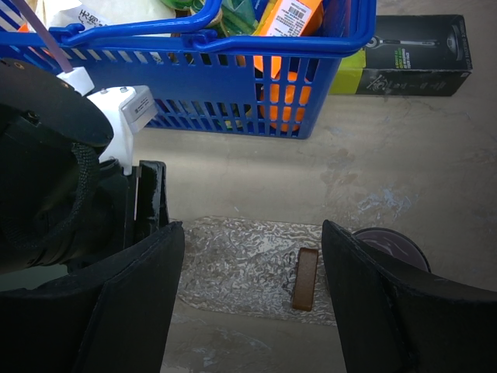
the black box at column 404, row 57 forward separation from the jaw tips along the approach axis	12 in
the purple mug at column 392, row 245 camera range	12 in
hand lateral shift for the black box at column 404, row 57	8 in to the right
